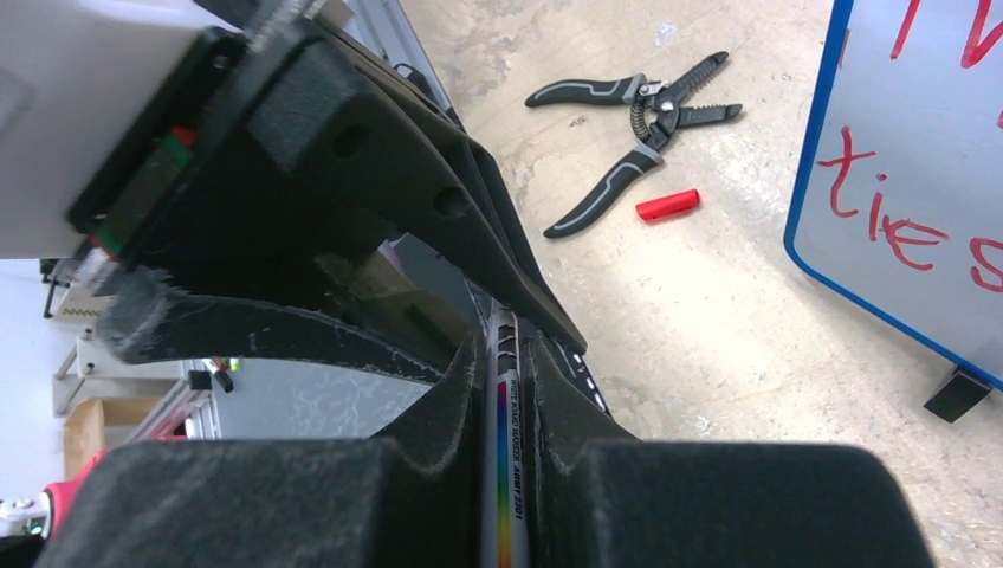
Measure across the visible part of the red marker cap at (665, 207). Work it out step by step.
True span ≈ 4.0 cm
Edges: (638, 215), (699, 198)
Apparent span = √((699 - 638)² + (215 - 198)²) = 63 px
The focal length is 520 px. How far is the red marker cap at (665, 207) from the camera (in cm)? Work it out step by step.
Distance from the camera = focal length × true span / apparent span = 520 × 4.0 / 63 = 33.0 cm
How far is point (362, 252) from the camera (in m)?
0.16
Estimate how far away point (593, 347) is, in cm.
37.6
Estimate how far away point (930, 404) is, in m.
0.24
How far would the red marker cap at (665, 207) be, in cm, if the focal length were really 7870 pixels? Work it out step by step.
Distance from the camera = focal length × true span / apparent span = 7870 × 4.0 / 63 = 499.7 cm
